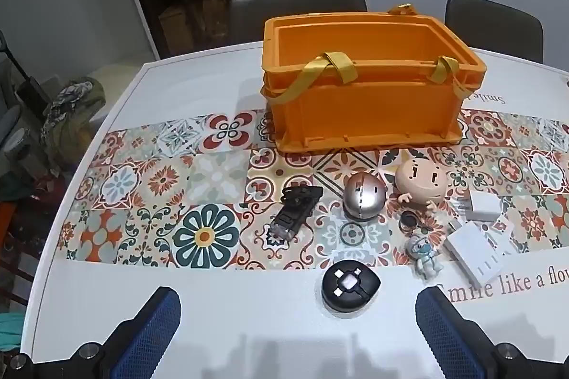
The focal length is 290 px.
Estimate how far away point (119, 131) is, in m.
0.515
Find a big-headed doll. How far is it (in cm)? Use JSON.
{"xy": [421, 181], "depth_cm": 33.8}
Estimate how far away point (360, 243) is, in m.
0.340
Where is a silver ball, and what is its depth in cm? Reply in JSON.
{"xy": [365, 196], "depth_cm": 34.1}
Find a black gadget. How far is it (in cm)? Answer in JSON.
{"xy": [295, 212], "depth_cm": 34.5}
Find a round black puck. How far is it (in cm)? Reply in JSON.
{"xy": [350, 289], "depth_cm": 28.5}
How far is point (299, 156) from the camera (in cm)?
42.4
